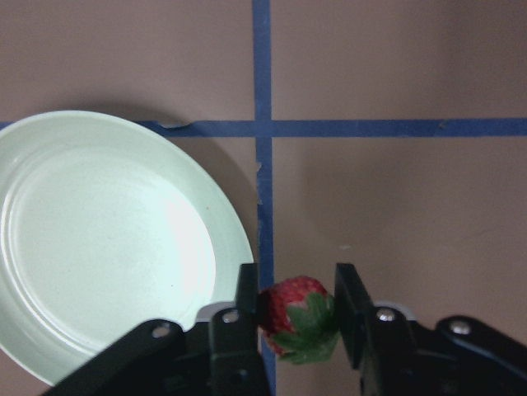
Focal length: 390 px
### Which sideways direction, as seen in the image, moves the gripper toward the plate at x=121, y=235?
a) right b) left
b

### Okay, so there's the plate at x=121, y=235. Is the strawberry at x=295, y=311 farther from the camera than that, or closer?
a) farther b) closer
b

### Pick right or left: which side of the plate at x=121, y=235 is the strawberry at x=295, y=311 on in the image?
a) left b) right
b

